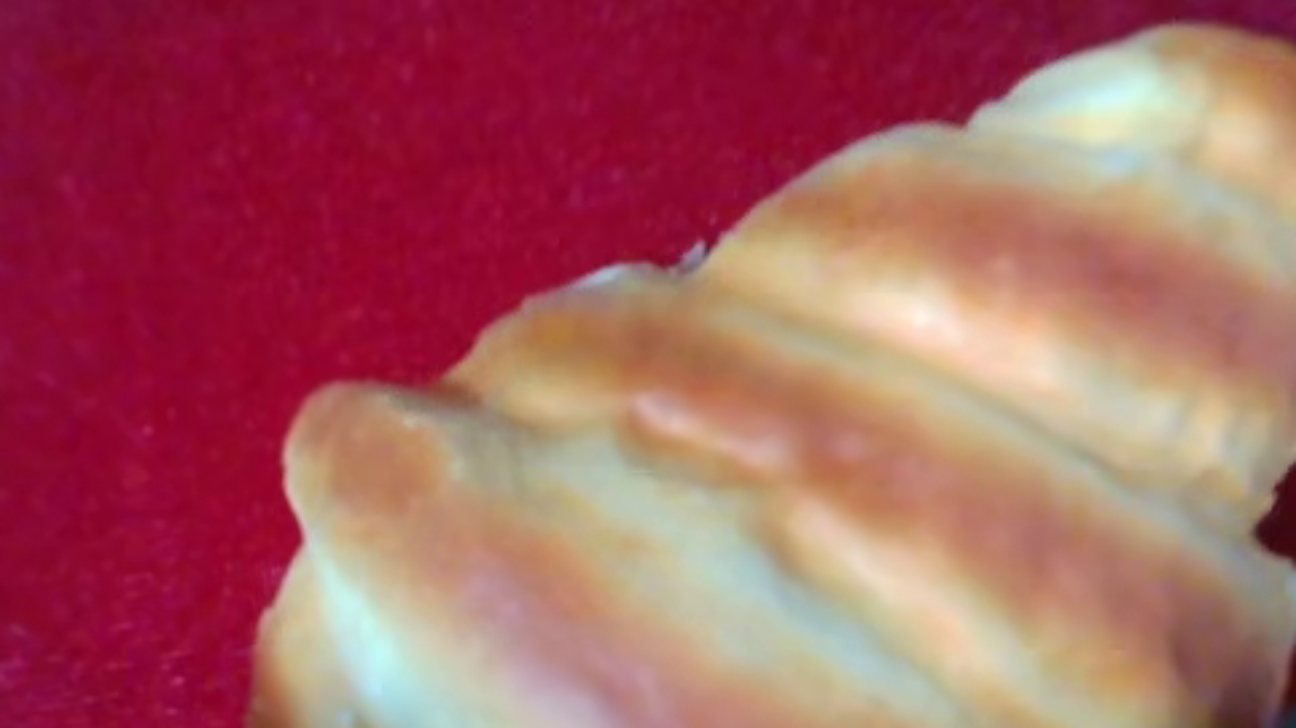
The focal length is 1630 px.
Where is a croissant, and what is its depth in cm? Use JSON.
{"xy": [767, 670], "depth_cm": 10.7}
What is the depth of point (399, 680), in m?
0.113
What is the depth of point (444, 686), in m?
0.111
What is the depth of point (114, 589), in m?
0.158
